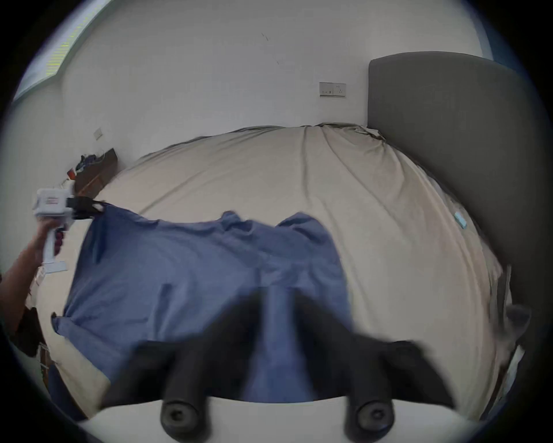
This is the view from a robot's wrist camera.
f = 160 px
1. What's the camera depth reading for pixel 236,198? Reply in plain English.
Somewhere near 40.9 centimeters.
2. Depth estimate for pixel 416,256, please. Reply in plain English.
Around 23.0 centimeters.
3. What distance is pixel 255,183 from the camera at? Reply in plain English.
45.2 centimeters.
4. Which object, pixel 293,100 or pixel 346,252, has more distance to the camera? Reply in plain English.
The farther one is pixel 293,100.
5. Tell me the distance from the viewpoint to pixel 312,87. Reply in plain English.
About 79.8 centimeters.
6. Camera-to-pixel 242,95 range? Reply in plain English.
I'd say 84.9 centimeters.
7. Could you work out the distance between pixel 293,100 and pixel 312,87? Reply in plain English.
15.6 centimeters
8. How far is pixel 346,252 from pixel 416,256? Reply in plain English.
~14.6 centimeters
